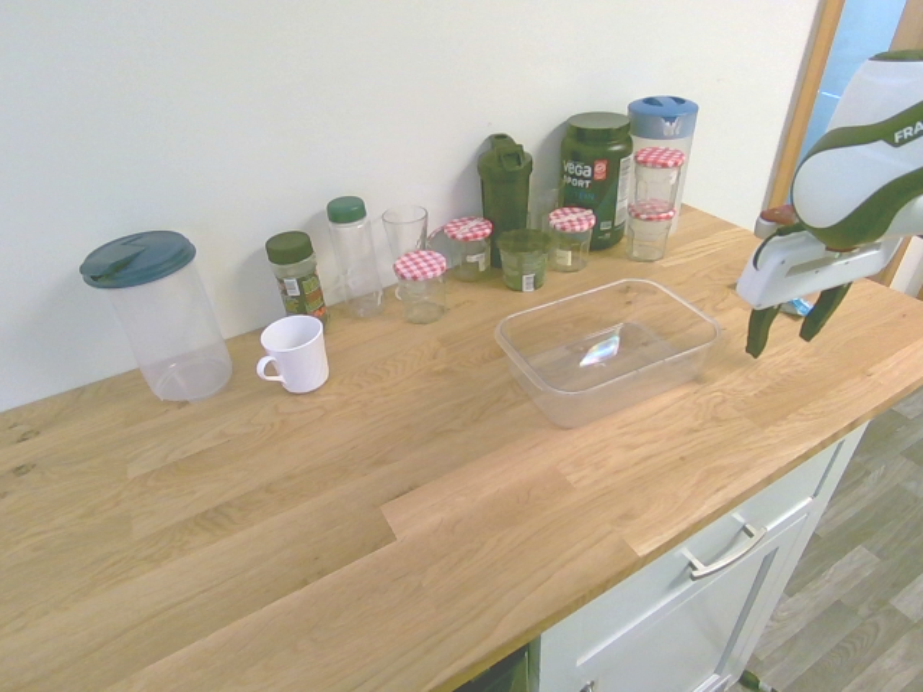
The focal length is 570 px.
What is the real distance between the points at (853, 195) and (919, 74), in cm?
14.5
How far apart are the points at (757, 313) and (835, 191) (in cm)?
24.6
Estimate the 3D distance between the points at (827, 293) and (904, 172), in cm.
31.9
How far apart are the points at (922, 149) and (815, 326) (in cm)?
37.0
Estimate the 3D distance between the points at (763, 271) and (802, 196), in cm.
13.3
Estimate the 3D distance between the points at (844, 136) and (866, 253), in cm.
25.2
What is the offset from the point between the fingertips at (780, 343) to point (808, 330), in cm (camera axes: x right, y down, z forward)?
3.8, -1.7, 0.4
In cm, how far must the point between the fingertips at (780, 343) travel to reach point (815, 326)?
4.6
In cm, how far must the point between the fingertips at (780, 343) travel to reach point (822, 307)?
6.4
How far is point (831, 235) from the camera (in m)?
0.478
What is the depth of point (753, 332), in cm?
70.3
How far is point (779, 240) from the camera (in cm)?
59.9
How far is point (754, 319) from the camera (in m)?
0.690
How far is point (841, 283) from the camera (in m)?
0.663
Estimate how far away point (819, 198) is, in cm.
47.0
